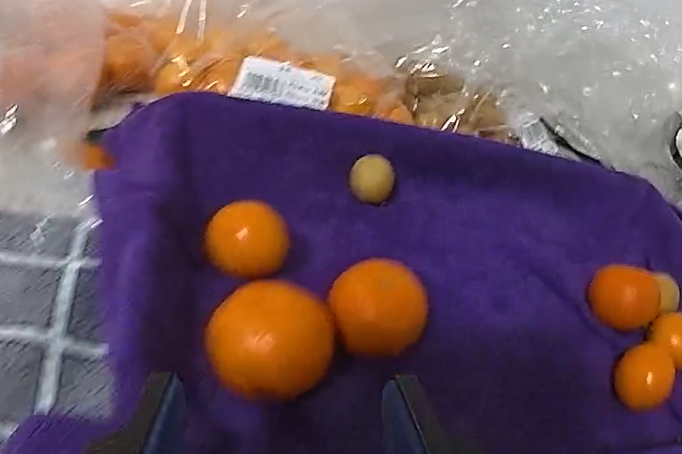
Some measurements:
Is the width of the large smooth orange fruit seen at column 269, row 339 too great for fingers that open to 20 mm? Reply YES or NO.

YES

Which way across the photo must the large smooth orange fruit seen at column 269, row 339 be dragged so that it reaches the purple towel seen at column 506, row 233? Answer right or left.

Right

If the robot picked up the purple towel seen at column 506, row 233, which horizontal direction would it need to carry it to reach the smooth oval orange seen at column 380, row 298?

Left

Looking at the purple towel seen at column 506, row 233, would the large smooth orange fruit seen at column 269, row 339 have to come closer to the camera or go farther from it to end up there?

Farther

